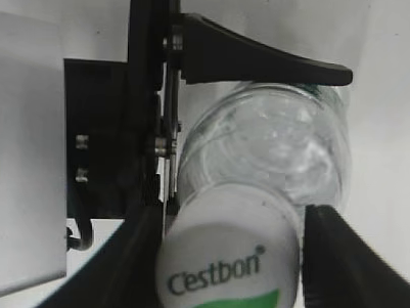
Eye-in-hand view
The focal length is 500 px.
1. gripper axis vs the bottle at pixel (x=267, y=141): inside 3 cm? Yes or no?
yes
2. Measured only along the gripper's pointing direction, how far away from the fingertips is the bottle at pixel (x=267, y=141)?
3.7 cm
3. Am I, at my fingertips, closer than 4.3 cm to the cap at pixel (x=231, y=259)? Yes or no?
yes
